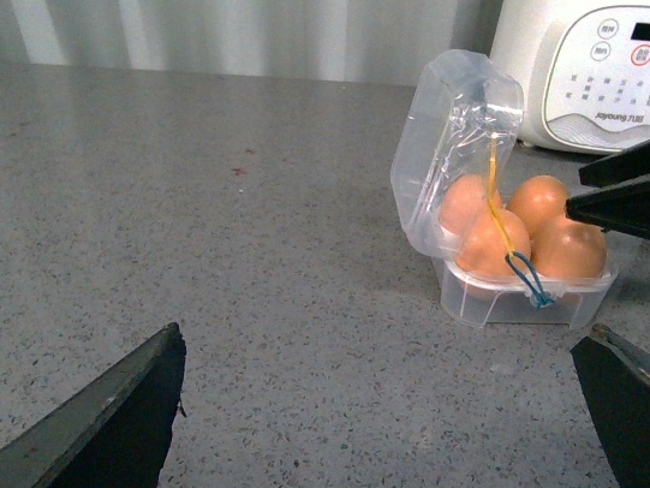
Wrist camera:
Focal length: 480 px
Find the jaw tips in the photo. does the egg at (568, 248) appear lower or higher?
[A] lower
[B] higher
B
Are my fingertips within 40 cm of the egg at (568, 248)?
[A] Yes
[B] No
A
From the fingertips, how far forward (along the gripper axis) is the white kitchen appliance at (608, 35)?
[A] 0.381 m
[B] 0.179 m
A
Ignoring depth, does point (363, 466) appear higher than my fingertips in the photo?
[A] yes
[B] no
B
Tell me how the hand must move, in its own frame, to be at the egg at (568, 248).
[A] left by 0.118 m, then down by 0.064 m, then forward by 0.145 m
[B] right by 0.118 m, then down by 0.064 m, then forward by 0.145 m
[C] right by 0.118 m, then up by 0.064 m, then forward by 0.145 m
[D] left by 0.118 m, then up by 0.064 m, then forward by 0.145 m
B
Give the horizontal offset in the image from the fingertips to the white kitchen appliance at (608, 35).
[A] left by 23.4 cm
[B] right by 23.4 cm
B
